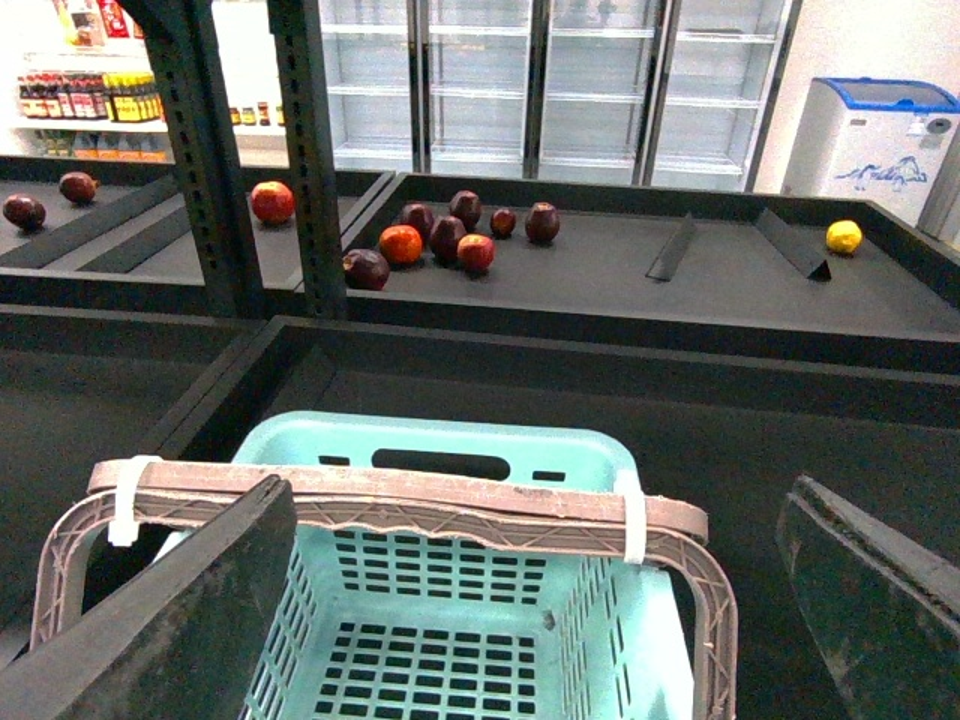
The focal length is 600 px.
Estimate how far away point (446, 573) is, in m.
0.52
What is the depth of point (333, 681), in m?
0.47
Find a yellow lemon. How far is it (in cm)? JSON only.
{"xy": [845, 236], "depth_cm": 134.8}
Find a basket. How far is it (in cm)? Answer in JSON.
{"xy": [411, 626], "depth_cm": 51.9}
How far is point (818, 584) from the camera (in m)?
0.09
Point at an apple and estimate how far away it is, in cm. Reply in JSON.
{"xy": [474, 251], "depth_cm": 119.1}
